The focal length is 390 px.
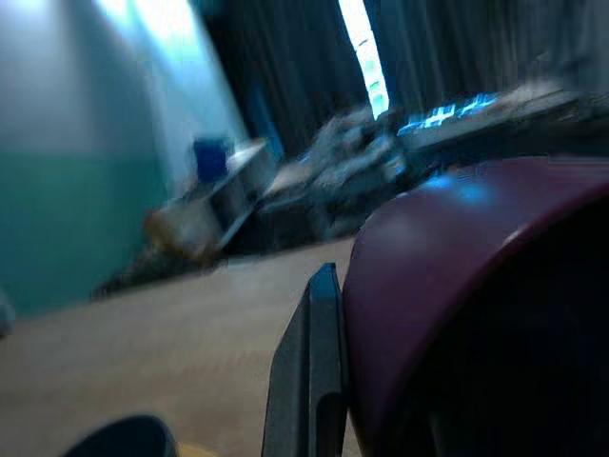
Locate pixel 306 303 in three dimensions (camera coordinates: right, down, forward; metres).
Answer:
(0.001, 0.017, 0.083)

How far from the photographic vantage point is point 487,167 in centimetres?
8.2

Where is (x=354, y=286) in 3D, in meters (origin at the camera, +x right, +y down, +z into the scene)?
(0.011, 0.013, 0.080)

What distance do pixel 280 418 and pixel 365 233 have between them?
0.04 m

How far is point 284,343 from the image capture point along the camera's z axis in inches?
3.03

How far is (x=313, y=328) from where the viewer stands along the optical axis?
0.247 feet

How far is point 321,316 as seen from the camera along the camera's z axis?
0.08m

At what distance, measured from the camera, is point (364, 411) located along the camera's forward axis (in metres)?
0.07

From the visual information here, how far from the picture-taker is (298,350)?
73mm

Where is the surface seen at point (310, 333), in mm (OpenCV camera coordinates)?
(2, 21, 74)

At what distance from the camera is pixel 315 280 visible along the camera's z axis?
0.09 m

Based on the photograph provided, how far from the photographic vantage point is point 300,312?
0.269ft

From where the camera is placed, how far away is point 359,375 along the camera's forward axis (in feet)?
0.22
